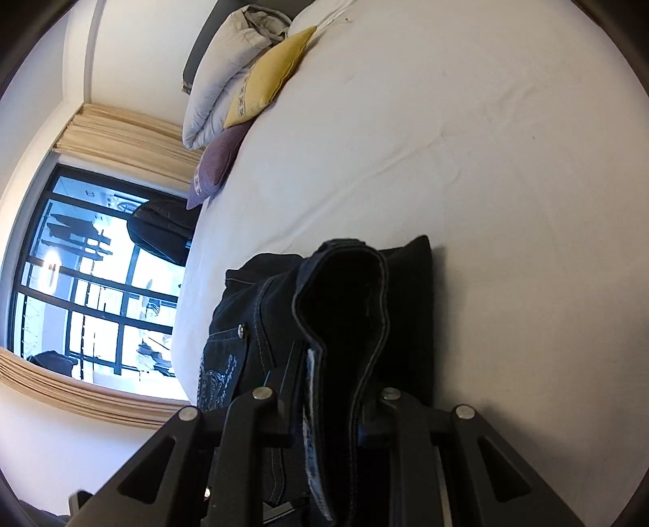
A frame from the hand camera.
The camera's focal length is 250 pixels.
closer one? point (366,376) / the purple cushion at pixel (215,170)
point (366,376)
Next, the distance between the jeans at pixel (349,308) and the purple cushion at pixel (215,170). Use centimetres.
around 98.5cm
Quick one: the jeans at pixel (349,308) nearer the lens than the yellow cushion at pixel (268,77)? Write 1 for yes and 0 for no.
1
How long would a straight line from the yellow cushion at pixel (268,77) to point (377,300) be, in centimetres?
around 94.3cm
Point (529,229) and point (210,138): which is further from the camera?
point (210,138)
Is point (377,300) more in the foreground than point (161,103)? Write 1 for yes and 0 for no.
1
